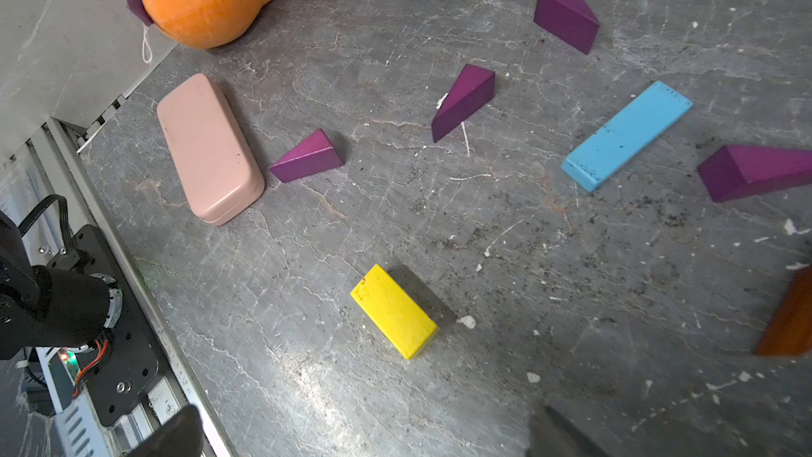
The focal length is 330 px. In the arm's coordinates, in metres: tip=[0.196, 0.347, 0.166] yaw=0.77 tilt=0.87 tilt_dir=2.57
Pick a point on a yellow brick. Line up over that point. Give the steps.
Yellow brick: pixel (384, 301)
Where the gripper would land: (429, 391)
Offset right in the image ≈ -0.025 m
Offset up in the image ≈ 0.055 m
Image right, in the arm's axes = (cos(yaw), sin(yaw)) = (cos(0.77), sin(0.77)) = (0.718, 0.696)
Image up, in the arm's axes = (-sin(yaw), cos(yaw)) = (-0.696, 0.718)
Move = offset right × image right + offset up × image up = -0.025 × (0.718, 0.696) + 0.055 × (-0.696, 0.718) = (-0.056, 0.022) m
Goal = tip + move = (0.196, 0.347) + (-0.056, 0.022) = (0.140, 0.369) m
Length of the move = √((-0.056)² + 0.022²) = 0.060 m
Lined up already (within 0.02 m)? 0.060 ≥ 0.02, so no
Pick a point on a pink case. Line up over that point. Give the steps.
Pink case: pixel (217, 168)
Where the gripper would land: (429, 391)
Offset right in the image ≈ -0.185 m
Offset up in the image ≈ 0.175 m
Image right, in the arm's axes = (cos(yaw), sin(yaw)) = (cos(0.77), sin(0.77)) = (0.718, 0.696)
Image up, in the arm's axes = (-sin(yaw), cos(yaw)) = (-0.696, 0.718)
Move = offset right × image right + offset up × image up = -0.185 × (0.718, 0.696) + 0.175 × (-0.696, 0.718) = (-0.255, -0.003) m
Goal = tip + move = (0.196, 0.347) + (-0.255, -0.003) = (-0.059, 0.344) m
Length of the move = √((-0.255)² + (-0.003)²) = 0.255 m
Lined up already (within 0.02 m)? 0.255 ≥ 0.02, so no
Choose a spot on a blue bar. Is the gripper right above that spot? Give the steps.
Blue bar: pixel (659, 106)
Where the gripper would land: (429, 391)
Offset right in the image ≈ 0.175 m
Offset up in the image ≈ 0.179 m
Image right, in the arm's axes = (cos(yaw), sin(yaw)) = (cos(0.77), sin(0.77)) = (0.718, 0.696)
Image up, in the arm's axes = (-sin(yaw), cos(yaw)) = (-0.696, 0.718)
Move = offset right × image right + offset up × image up = 0.175 × (0.718, 0.696) + 0.179 × (-0.696, 0.718) = (0.001, 0.250) m
Goal = tip + move = (0.196, 0.347) + (0.001, 0.250) = (0.197, 0.597) m
Length of the move = √(0.001² + 0.250²) = 0.250 m
Lined up (within 0.02 m)? 0.250 ≥ 0.02, so no
